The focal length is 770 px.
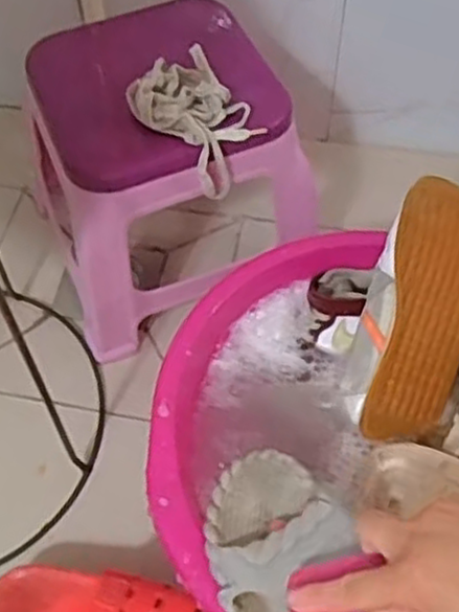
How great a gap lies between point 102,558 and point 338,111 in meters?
0.63

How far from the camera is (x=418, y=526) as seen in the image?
458mm

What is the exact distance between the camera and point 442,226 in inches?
27.53

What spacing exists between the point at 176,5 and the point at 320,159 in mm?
339

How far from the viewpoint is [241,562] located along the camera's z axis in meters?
0.54

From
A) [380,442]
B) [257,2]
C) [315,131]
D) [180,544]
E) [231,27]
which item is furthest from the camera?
[315,131]

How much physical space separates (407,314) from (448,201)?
0.11m

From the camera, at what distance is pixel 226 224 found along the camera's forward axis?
0.99 m

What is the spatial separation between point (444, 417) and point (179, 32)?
45.7 cm

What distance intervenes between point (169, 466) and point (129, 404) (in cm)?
24.4

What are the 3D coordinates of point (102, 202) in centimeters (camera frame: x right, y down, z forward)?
(-11.9, -9.8, 71.3)

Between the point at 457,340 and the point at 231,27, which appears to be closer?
the point at 457,340

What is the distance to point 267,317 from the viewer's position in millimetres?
749

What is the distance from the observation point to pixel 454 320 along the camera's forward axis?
698 mm

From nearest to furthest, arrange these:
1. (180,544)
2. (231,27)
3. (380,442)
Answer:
(180,544), (380,442), (231,27)

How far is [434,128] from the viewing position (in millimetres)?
1031

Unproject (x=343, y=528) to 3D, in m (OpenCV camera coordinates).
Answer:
(0.077, 0.151, 0.542)

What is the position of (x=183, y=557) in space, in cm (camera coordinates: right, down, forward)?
(-3.4, 18.1, 57.0)

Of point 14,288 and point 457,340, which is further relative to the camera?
point 14,288

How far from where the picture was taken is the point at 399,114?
101.8cm

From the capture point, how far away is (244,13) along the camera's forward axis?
0.90 meters

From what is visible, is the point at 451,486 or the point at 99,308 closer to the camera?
the point at 451,486

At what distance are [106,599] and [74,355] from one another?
31.5cm
